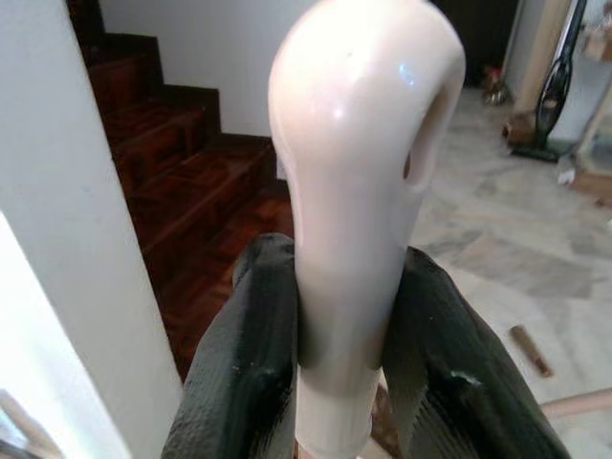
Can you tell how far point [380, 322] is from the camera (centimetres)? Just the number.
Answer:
8
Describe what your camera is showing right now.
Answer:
A smooth, pale handle with a hole near its rounded top stands upright between two dark gripper fingers. Behind it are dark reddish-brown stairs on the left and a pale, marble-like floor on the right. A black upright object leans in the background at the upper right, with some brown items near it.
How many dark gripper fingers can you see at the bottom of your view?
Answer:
There are two dark gripper fingers.
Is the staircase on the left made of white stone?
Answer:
No, the stairs are dark reddish-brown.
